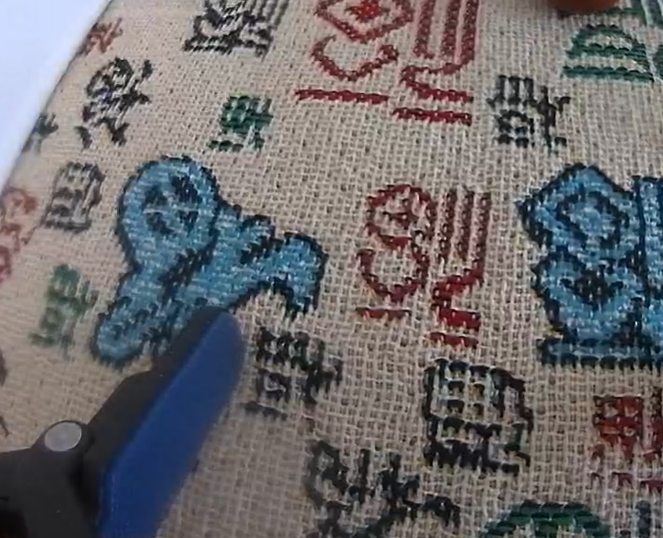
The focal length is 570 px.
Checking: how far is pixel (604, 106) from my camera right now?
0.133 m
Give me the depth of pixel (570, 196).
0.125 m
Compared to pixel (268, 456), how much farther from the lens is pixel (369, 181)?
0.023 m
